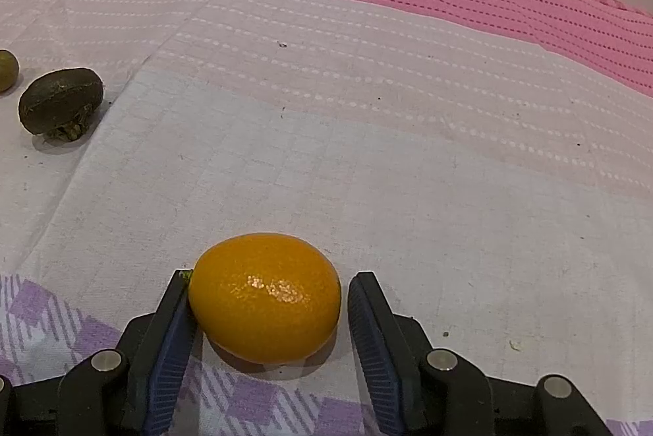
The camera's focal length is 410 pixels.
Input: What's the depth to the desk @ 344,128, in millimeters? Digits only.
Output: 175
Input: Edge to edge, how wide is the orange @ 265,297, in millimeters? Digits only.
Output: 40
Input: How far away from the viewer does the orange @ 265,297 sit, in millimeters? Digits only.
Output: 96
